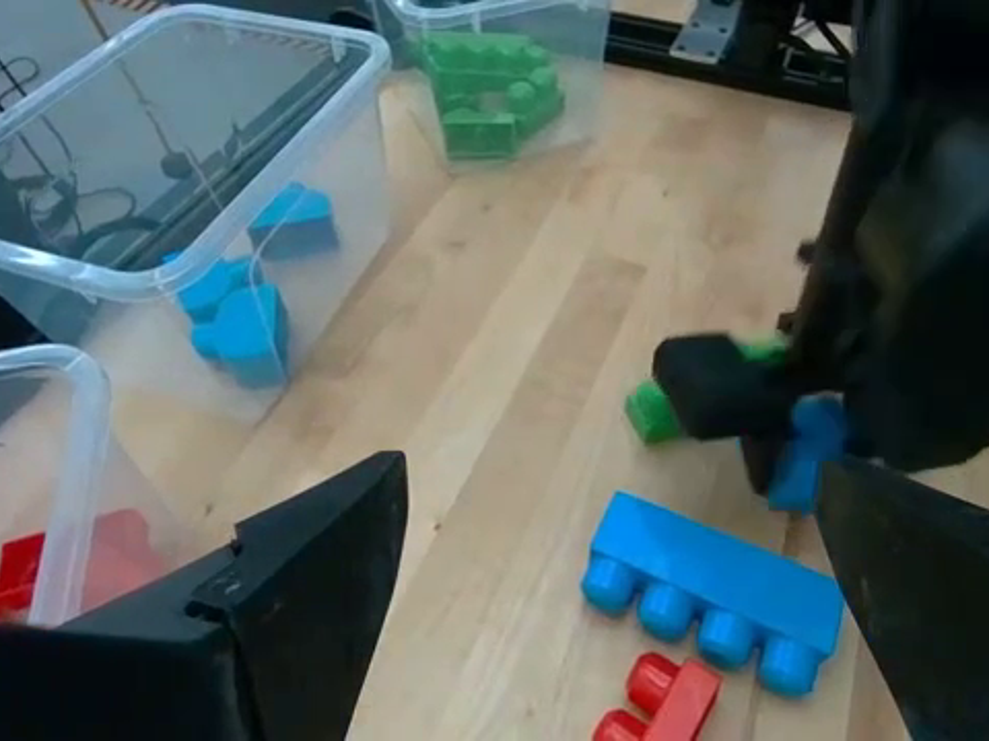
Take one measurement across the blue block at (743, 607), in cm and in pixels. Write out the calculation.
True size ≈ 12.7 cm
Edge pixels: (595, 539), (832, 649)
Size in the image = √((832 − 595)² + (649 − 539)²) = 261 px
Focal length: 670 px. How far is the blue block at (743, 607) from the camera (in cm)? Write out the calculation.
Depth = focal length × true size ÷ size in the image = 670 × 12.7 ÷ 261 = 32.6 cm
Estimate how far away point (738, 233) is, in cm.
55.6
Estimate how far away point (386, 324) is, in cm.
49.5
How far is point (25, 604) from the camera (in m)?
0.337
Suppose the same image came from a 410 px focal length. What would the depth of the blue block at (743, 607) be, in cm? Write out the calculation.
Depth = focal length × true size ÷ size in the image = 410 × 12.7 ÷ 261 = 20.0 cm
